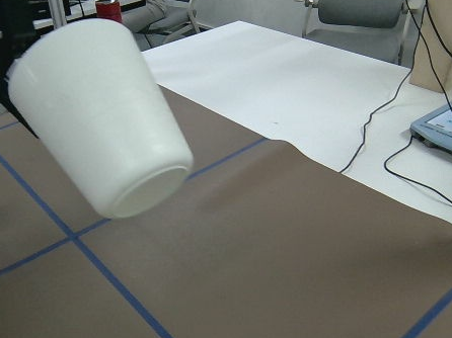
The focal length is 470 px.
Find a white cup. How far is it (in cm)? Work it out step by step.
Position in the image: (128, 144)
Edge pixels: (47, 35), (166, 196)
Apparent size = √((166 − 47)² + (196 − 35)²) = 200 px
Actual size ≈ 12.4 cm
Depth = focal length × actual size / apparent size = 470 × 12.4 / 200 = 29.1 cm
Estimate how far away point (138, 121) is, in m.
0.28
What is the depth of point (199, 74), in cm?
137.0
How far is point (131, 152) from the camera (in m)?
0.27
